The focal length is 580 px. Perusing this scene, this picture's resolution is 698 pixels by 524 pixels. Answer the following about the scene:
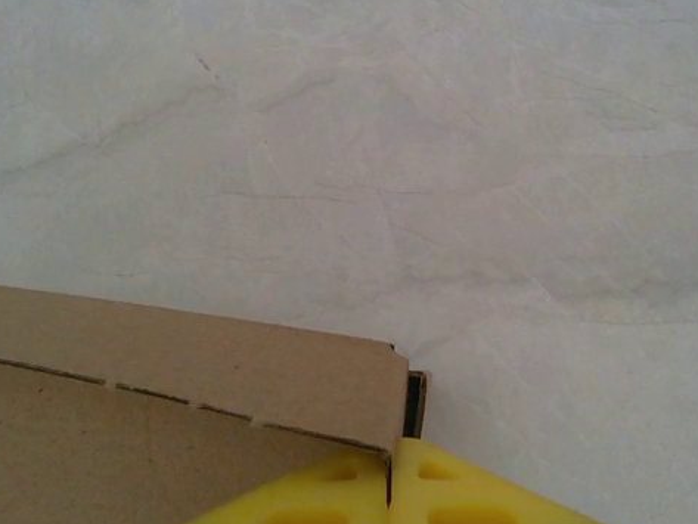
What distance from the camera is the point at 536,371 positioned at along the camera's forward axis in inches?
9.41

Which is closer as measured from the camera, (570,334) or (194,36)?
(570,334)

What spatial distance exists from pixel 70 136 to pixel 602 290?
27.3 cm

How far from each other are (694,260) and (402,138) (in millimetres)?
140

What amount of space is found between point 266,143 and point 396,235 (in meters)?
0.080

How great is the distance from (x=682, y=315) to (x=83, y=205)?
0.283 meters

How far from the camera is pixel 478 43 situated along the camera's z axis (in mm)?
280

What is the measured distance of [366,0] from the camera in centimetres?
29.7

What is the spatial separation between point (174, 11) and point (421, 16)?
0.134 meters

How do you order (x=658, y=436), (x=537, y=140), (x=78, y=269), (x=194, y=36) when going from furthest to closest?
1. (x=194, y=36)
2. (x=78, y=269)
3. (x=537, y=140)
4. (x=658, y=436)

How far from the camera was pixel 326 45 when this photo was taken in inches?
11.59

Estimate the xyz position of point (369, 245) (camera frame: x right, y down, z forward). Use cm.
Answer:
(1.0, -0.7, 26.4)

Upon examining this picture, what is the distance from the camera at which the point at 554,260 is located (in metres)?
0.249

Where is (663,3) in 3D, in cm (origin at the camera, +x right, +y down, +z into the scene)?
(15.2, -12.5, 26.9)

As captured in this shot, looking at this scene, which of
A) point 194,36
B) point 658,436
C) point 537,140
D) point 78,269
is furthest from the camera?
point 194,36

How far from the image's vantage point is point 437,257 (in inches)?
10.15

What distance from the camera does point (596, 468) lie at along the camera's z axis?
226mm

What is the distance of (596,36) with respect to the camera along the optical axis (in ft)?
0.889

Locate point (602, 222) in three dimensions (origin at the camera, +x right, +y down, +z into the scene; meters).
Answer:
(0.112, -0.018, 0.249)

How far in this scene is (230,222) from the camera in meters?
0.279

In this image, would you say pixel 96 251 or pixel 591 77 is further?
pixel 96 251

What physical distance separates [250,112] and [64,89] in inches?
4.20
